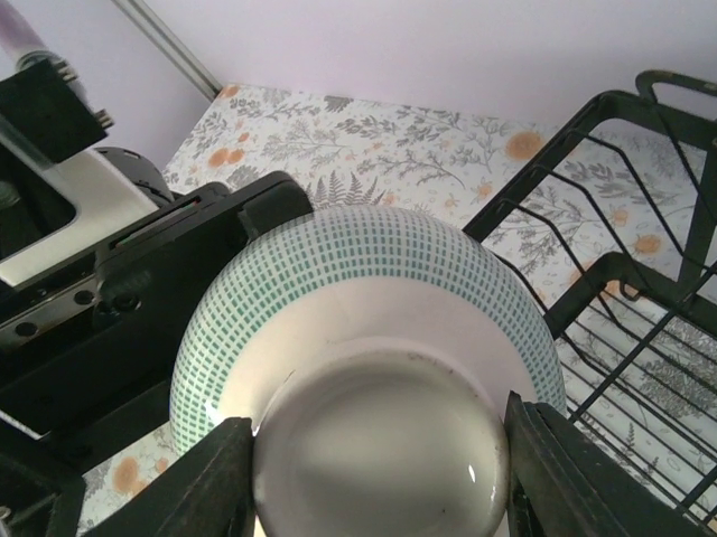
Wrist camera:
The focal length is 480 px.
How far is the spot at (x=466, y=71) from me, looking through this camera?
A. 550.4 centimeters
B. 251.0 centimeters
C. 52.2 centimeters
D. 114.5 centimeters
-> C
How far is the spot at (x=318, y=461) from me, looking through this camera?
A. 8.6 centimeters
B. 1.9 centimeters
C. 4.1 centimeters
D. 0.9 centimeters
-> A
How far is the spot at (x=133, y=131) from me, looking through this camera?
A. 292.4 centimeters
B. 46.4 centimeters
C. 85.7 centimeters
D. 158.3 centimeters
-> C
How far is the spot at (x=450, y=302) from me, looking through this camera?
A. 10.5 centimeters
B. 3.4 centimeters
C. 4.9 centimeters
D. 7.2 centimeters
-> A
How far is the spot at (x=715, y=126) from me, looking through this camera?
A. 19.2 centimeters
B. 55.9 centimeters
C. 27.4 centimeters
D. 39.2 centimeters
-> A
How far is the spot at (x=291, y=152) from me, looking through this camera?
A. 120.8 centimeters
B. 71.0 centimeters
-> B
